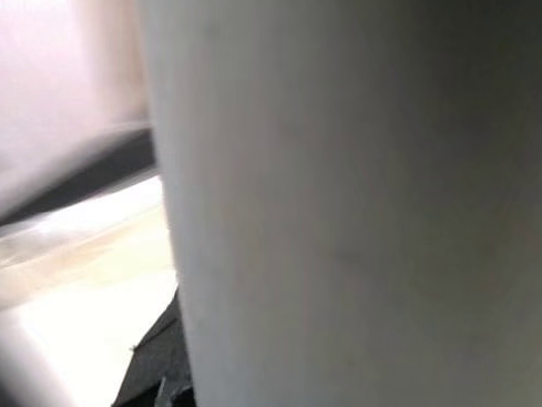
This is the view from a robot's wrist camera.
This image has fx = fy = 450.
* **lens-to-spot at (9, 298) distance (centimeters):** 30.1
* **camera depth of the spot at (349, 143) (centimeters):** 4.7
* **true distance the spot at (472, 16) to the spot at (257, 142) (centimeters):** 2.5
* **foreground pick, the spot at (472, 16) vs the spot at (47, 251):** spot at (472, 16)
